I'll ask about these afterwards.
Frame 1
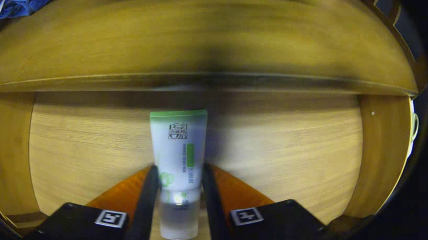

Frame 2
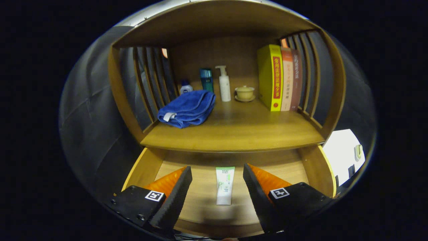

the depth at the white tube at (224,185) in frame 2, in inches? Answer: 10 in
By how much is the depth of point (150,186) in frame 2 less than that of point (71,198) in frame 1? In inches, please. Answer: 2 in
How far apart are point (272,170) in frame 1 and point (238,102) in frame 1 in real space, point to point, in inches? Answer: 3 in
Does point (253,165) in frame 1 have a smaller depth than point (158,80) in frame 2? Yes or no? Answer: Yes
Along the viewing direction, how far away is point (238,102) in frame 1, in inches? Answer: 6 in
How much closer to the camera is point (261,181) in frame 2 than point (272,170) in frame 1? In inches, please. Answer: 2 in
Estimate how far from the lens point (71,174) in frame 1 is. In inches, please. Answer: 5 in
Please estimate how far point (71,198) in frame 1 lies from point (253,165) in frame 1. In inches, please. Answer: 8 in
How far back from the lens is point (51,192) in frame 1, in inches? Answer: 5 in
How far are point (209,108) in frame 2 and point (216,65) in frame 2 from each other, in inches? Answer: 11 in
